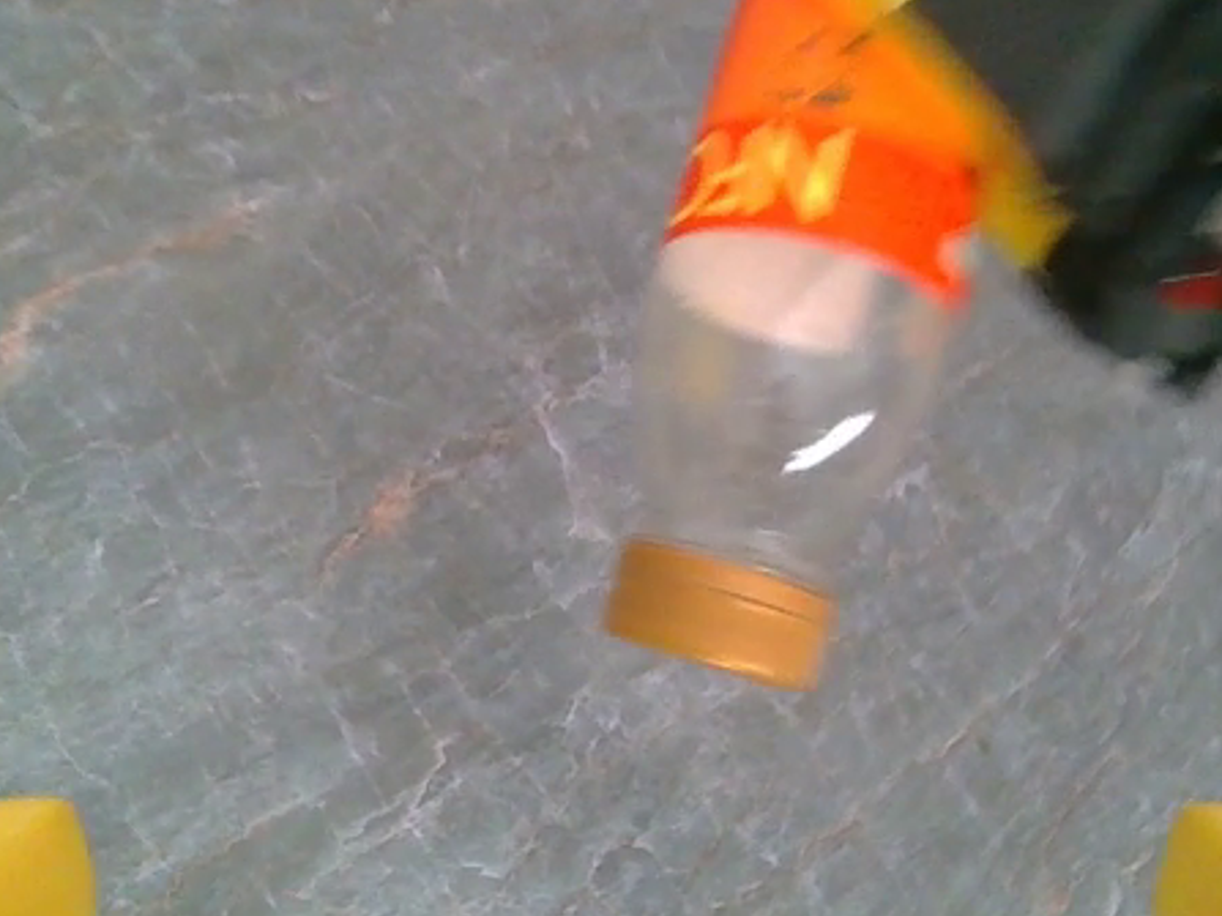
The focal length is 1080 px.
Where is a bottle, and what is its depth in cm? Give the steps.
Pixel: (805, 293)
Edge pixels: (680, 202), (964, 291)
Apparent size = √((964 - 680)² + (291 - 202)²) = 298 px
Actual size ≈ 5.5 cm
Depth = focal length · actual size / apparent size = 1080 · 5.5 / 298 = 19.9 cm
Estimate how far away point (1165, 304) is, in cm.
17.5
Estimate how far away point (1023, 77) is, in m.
0.166
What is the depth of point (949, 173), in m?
0.190
